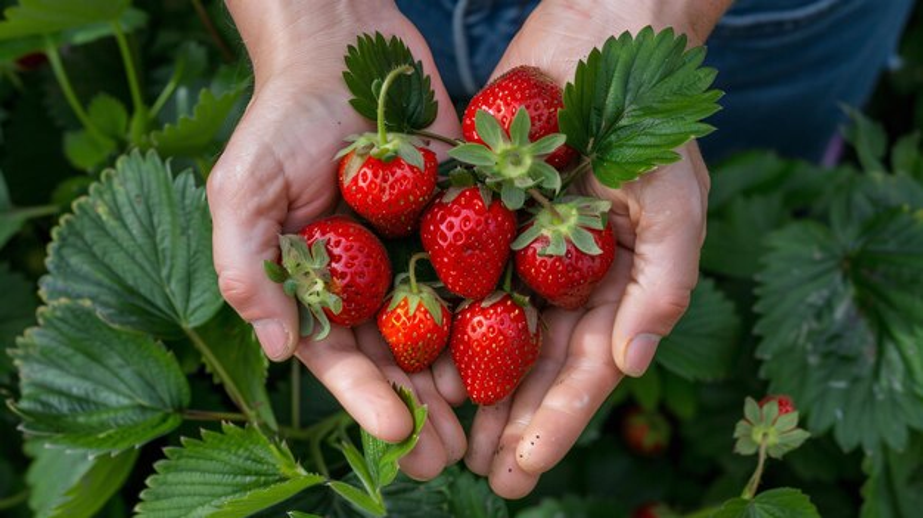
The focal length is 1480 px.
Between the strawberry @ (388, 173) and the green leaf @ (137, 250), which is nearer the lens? The strawberry.
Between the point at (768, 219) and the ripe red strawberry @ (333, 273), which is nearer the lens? The ripe red strawberry @ (333, 273).
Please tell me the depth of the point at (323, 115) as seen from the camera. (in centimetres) 53.6 centimetres.
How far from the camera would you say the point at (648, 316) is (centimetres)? 52.2 centimetres.
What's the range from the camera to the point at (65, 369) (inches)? 22.8 inches.
